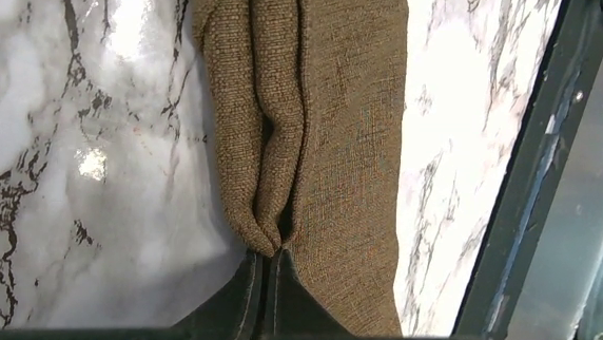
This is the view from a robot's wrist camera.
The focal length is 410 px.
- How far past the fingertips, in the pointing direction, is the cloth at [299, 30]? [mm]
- 35 millimetres along the approach axis.
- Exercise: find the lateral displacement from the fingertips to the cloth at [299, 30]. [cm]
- 1.0 centimetres right, more or less.
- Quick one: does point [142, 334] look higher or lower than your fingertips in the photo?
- Point [142, 334] is lower in the photo.
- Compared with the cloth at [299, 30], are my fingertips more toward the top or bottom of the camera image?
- The fingertips are closer to the bottom edge than the cloth at [299, 30].
